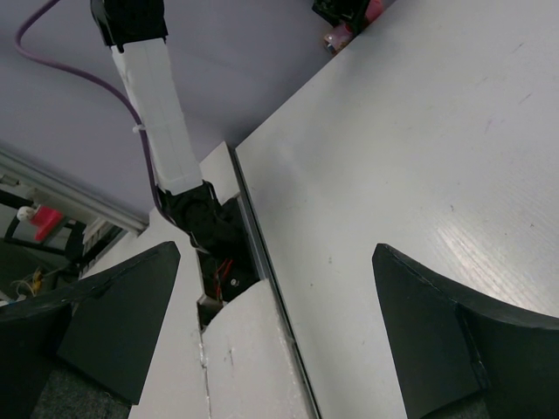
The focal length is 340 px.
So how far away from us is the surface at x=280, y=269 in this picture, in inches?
19.5
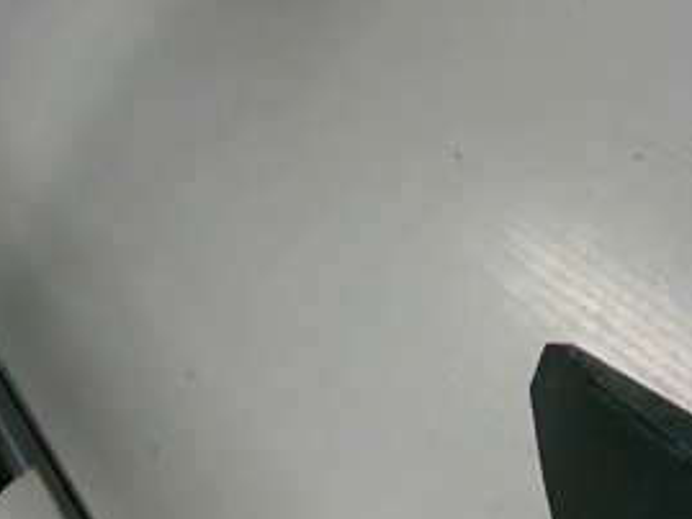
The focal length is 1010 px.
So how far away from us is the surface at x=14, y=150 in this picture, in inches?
24.3
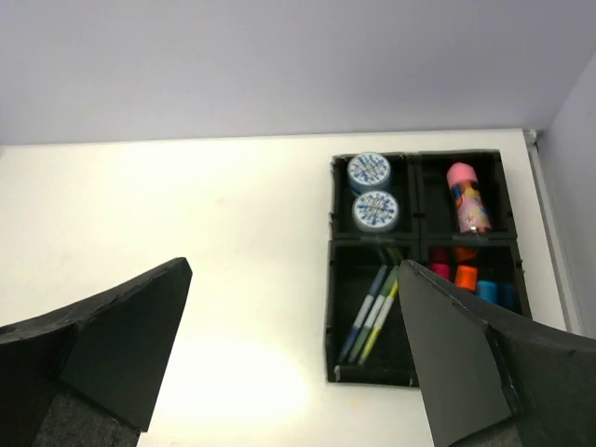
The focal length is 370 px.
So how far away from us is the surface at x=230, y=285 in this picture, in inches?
22.8
